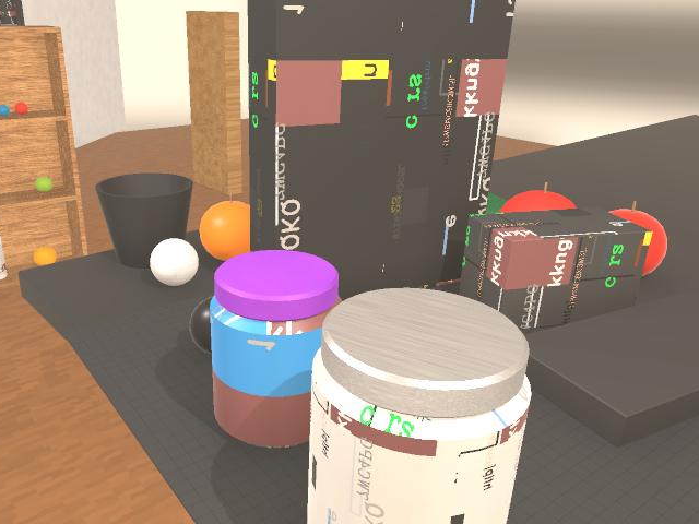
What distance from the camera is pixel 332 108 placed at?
1.482 feet

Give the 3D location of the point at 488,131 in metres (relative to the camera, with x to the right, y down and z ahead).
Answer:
(0.119, -0.113, 0.534)

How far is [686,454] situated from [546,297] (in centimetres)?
15.8

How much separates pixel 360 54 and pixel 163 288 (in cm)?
26.4

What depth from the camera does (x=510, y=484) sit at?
0.241 metres

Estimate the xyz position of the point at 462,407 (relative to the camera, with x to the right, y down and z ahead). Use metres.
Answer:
(0.038, 0.050, 0.211)

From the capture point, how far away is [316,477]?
0.249 metres

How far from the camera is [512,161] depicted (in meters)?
1.101

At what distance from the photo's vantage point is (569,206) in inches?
23.17

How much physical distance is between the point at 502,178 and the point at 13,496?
1151mm

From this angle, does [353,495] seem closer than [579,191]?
Yes

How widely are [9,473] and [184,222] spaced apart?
103.8 centimetres

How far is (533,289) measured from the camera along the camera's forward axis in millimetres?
488

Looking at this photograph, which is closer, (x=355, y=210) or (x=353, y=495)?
(x=353, y=495)

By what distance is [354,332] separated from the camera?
0.237m

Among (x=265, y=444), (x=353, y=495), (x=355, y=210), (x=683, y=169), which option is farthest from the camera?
(x=683, y=169)

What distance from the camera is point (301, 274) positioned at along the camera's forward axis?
336 mm
